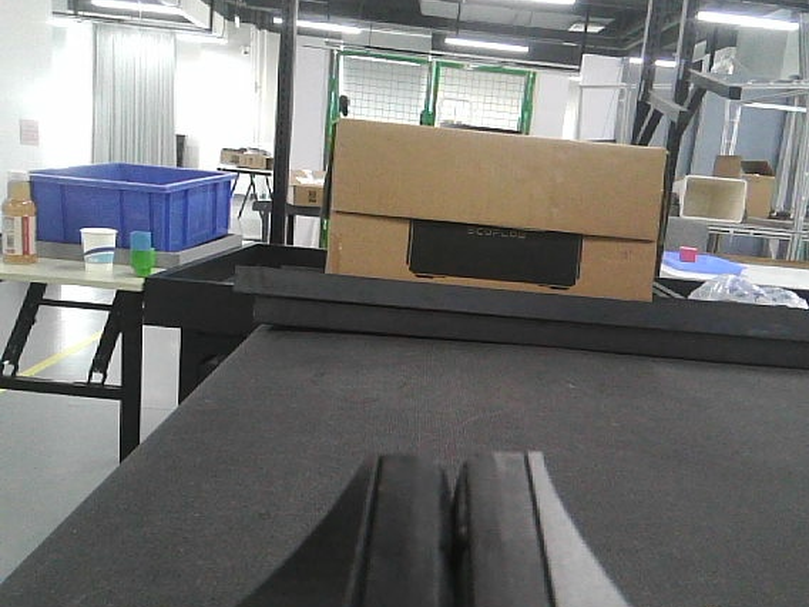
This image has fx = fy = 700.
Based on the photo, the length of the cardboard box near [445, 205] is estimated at 0.45 meters.
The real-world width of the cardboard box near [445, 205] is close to 0.21 meters.
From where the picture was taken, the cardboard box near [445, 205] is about 0.95 meters away.
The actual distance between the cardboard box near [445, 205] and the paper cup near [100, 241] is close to 0.79 meters.
